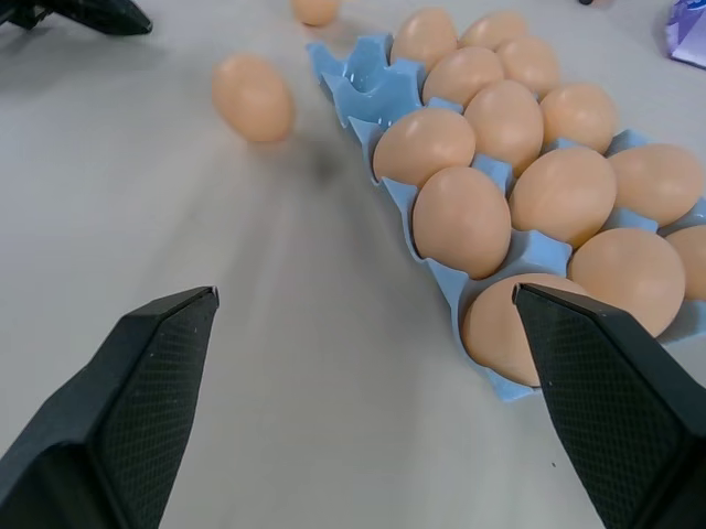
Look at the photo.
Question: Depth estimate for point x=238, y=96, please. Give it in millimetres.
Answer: about 236mm

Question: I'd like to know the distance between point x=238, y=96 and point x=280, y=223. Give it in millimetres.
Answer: about 76mm

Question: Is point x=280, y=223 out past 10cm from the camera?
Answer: yes

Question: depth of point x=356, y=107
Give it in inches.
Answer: about 10.0in

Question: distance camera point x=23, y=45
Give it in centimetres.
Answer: about 30.8cm

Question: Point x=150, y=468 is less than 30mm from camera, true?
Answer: no

